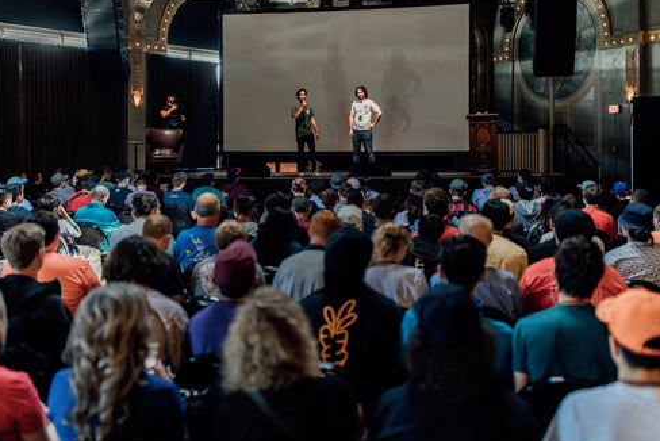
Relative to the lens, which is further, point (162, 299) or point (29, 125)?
point (29, 125)

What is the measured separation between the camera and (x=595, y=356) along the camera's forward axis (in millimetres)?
2434

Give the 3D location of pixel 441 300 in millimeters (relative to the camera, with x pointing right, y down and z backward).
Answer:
(291, 210, -1872)

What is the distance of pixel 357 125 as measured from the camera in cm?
1234

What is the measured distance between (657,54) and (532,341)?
41.4ft

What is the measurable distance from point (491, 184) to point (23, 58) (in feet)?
30.5

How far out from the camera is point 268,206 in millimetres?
4897

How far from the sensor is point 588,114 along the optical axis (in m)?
14.7

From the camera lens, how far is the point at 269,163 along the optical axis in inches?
613

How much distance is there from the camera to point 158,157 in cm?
1341

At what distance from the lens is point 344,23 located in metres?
14.4

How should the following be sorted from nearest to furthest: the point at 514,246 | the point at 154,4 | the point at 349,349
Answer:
the point at 349,349
the point at 514,246
the point at 154,4

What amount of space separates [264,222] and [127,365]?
2.75 m

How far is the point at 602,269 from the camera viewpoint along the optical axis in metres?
2.61

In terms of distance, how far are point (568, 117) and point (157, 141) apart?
8.47 meters

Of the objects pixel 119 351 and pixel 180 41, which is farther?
pixel 180 41

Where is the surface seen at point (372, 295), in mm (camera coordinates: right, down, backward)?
(163, 289, -2749)

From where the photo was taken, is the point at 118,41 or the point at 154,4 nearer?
the point at 118,41

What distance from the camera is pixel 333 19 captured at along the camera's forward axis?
14.5 m

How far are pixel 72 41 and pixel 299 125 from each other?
5.13m

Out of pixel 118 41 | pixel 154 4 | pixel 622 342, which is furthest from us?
pixel 154 4

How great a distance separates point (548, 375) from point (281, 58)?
513 inches

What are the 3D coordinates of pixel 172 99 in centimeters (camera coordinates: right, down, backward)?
(-318, -244, -1431)
